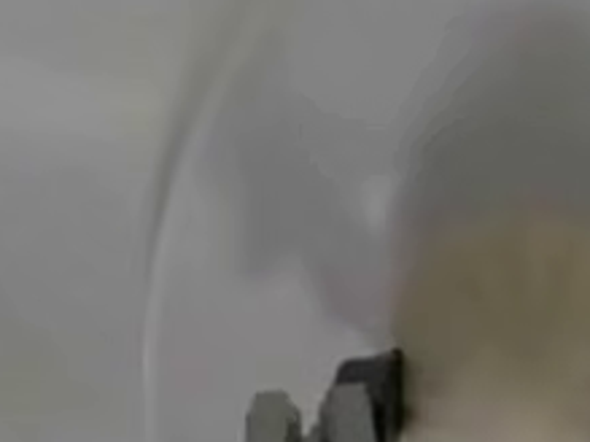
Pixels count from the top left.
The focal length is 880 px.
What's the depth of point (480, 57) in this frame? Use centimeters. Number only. 22.5
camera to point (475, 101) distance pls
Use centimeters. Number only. 22.8
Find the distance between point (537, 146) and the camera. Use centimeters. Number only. 22.9
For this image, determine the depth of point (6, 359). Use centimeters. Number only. 26.6
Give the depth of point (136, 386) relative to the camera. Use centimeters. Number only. 26.1
